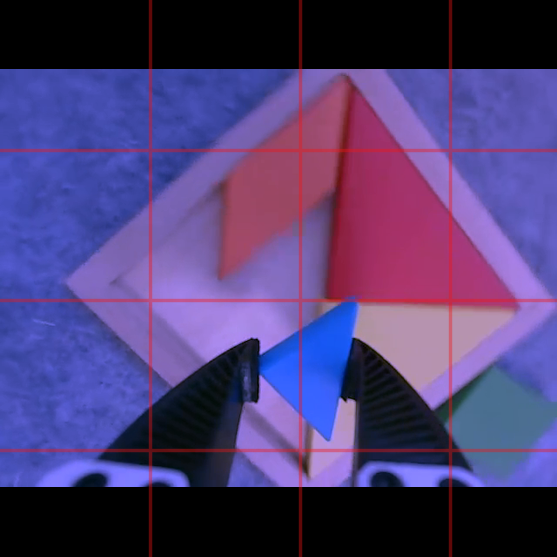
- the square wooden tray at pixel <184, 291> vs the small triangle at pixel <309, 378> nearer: The small triangle.
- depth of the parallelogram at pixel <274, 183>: 126 mm.
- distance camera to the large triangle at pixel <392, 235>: 131 mm.
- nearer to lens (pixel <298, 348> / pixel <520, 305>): Pixel <298, 348>.
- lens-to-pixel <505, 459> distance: 149 mm.
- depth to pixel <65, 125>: 127 mm.
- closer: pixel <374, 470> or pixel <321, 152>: Pixel <374, 470>.
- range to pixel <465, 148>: 138 mm.
